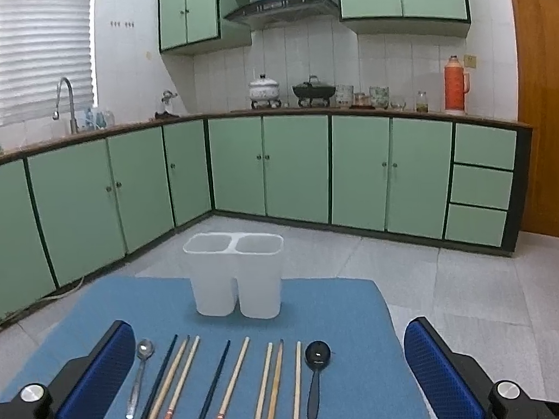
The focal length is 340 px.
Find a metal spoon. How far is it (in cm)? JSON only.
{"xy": [141, 375], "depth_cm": 40.9}
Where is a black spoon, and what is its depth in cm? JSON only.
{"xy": [316, 375], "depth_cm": 40.7}
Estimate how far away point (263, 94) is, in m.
2.291
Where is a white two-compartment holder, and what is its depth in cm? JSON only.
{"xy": [234, 274], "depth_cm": 51.0}
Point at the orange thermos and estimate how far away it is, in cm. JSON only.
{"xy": [454, 87], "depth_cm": 155.4}
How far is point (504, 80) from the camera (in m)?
1.723
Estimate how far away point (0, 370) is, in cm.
93.1
